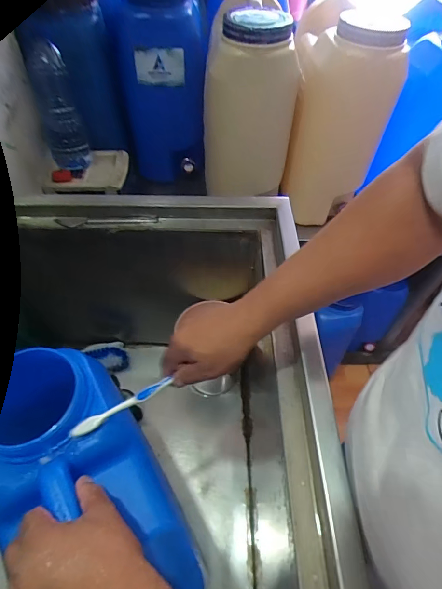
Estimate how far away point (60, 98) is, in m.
0.69
